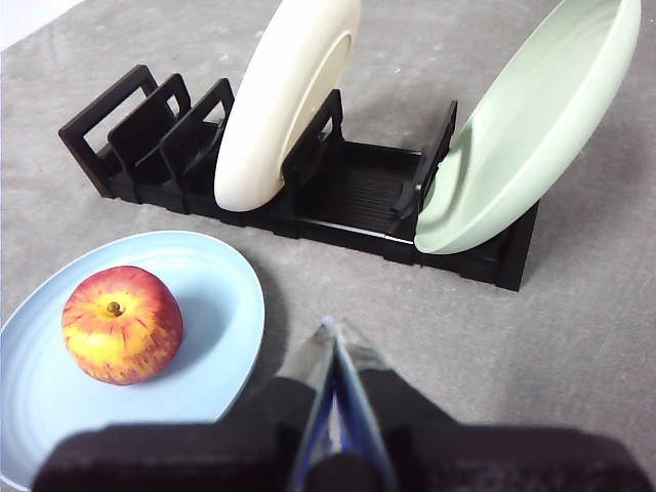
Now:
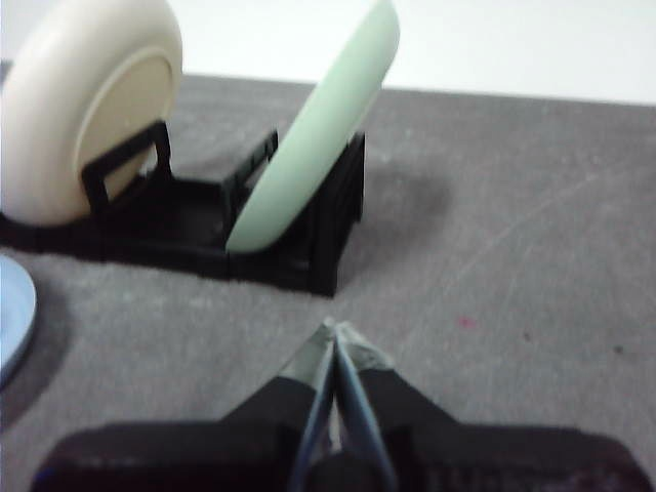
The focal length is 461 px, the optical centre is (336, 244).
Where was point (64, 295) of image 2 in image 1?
[273, 273]
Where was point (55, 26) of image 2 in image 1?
[271, 55]
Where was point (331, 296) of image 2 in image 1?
[517, 290]
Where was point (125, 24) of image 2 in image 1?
[325, 29]
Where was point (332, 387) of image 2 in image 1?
on the gripper
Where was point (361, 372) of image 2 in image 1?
on the gripper
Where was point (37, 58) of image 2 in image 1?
[257, 92]
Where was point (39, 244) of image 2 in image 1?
[241, 219]
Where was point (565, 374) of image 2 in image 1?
out of view
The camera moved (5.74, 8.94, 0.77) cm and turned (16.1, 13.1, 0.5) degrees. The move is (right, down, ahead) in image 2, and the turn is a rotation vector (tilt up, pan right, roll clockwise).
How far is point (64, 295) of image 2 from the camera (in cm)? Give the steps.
Match in image 1: (273, 273)
Lens distortion: small
Corrected for the turn = (273, 273) rotated by (-16.1, -13.1, -0.5) degrees = (153, 417)
Shift in y = 417 − 295 = 122 px
Pixels from centre = 417 − 244 = 173 px
Depth = (focal length × move down − pixels from centre × move ahead) / shift = (461 × 8.94 − 173 × 0.77) / 122 = (4121.34 − 133.21) / 122 = 3988.13 / 122 = 32.7 cm
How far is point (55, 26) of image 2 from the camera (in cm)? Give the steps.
Match in image 1: (271, 55)
Lens distortion: small
Corrected for the turn = (271, 55) rotated by (-16.1, -13.1, -0.5) degrees = (165, 189)
Shift in y = 189 − 26 = 163 px
Pixels from centre = 189 − 244 = -55 px
Depth = (focal length × move down − pixels from centre × move ahead) / shift = (461 × 8.94 − (-55) × 0.77) / 163 = (4121.34 − (-42.35)) / 163 = 4163.69 / 163 = 25.5 cm
